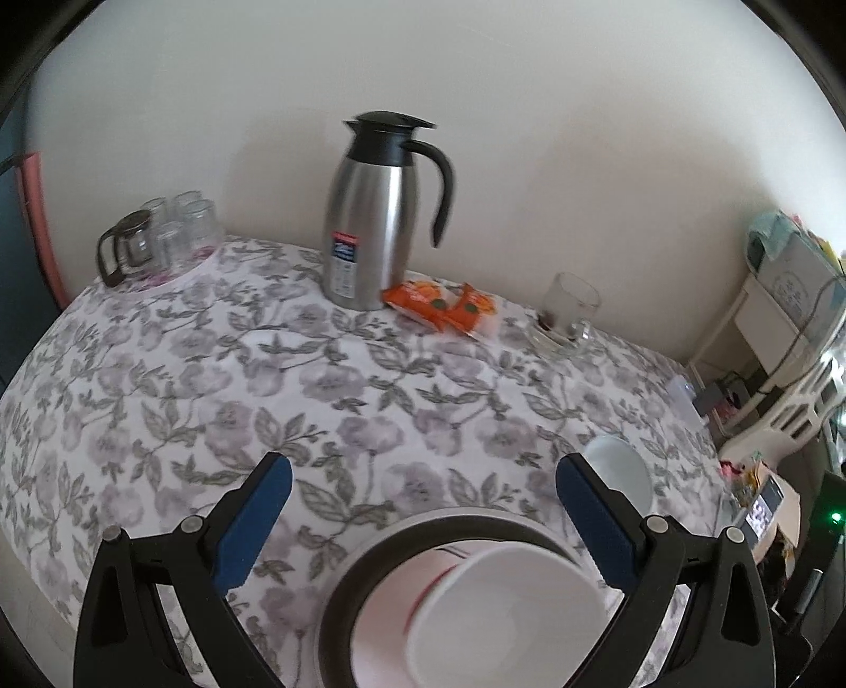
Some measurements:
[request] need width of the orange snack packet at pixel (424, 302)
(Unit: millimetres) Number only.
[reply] 83
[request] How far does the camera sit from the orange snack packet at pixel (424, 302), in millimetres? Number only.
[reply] 448
